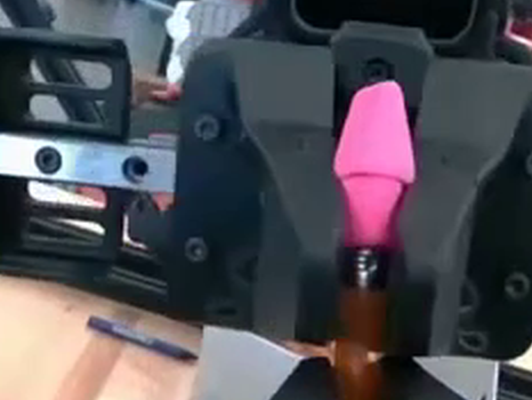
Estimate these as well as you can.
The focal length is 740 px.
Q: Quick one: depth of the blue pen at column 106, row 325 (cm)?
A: approximately 55.5 cm
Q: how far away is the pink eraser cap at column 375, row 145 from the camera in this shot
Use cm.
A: approximately 11.5 cm
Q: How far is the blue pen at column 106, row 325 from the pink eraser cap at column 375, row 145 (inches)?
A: approximately 18.5 in
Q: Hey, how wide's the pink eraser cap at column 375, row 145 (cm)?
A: approximately 1.2 cm
